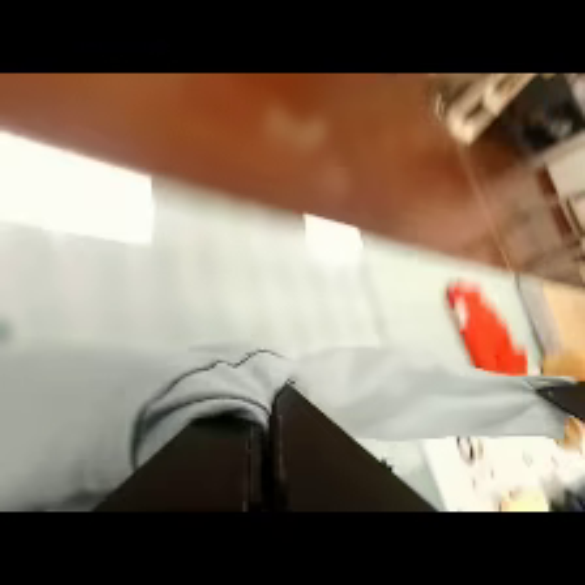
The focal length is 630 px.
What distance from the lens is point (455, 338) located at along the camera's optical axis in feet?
4.063

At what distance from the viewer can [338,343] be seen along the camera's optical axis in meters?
0.907

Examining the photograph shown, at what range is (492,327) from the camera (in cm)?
139.4

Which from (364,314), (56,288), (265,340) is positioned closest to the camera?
(56,288)

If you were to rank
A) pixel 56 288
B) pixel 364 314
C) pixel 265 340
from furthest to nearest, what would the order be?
pixel 364 314, pixel 265 340, pixel 56 288

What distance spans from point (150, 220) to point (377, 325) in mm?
451

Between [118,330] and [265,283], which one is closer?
[118,330]

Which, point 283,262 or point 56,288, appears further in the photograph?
point 283,262

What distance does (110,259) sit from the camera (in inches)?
25.38

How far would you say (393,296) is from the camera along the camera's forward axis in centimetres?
111.0

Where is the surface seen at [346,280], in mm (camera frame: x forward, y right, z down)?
(1004, 117, -35)

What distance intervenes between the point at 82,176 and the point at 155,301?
0.511ft

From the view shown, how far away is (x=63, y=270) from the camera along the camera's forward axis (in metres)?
0.596

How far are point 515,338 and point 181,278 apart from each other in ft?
3.466

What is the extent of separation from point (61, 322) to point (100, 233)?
117 millimetres

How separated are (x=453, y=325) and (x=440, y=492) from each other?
414 millimetres

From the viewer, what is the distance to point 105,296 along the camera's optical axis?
0.624 m

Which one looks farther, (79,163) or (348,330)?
(348,330)

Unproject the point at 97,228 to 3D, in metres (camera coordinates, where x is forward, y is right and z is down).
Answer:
(0.651, -0.181, -0.077)

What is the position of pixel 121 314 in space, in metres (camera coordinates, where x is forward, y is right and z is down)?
(0.632, -0.152, 0.012)

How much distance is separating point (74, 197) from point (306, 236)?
0.417 meters

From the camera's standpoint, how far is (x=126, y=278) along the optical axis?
65.2 centimetres

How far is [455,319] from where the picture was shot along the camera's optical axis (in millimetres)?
1276
